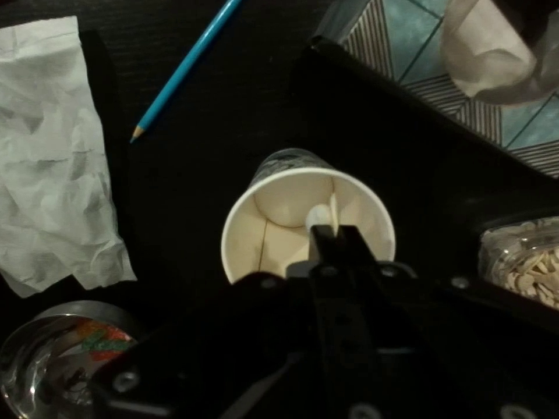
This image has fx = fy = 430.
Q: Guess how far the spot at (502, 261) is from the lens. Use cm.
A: 30.6 cm
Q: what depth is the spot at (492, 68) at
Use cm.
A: 21.9 cm
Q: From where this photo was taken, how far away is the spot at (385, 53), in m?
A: 0.173 m
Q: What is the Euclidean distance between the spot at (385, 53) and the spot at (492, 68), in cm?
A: 7.9 cm
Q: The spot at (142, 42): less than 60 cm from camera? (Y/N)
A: Y
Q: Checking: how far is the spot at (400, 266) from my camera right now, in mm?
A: 132 mm
